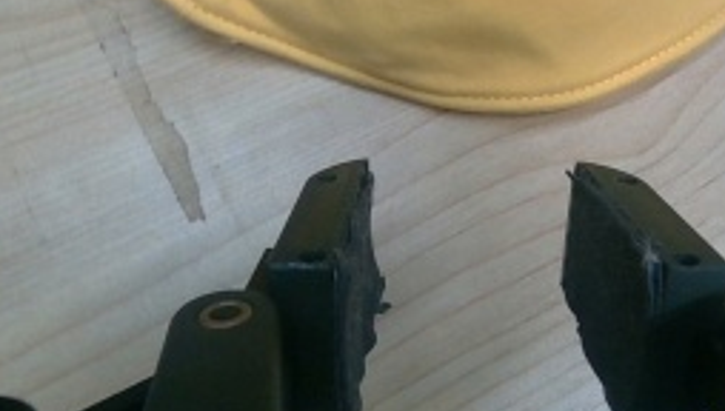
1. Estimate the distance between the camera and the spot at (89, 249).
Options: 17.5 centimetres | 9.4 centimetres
17.5 centimetres
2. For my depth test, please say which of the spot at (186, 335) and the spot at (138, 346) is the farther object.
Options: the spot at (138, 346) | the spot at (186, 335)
the spot at (138, 346)
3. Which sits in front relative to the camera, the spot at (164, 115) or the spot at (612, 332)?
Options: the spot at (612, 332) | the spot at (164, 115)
the spot at (612, 332)
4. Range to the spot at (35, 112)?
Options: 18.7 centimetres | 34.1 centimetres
18.7 centimetres
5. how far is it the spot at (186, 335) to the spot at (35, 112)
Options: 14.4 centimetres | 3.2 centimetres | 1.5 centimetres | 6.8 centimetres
14.4 centimetres
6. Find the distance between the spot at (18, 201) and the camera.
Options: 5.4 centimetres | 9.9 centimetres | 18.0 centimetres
18.0 centimetres
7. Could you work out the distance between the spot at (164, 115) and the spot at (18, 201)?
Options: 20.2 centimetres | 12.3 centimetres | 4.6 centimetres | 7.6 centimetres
4.6 centimetres
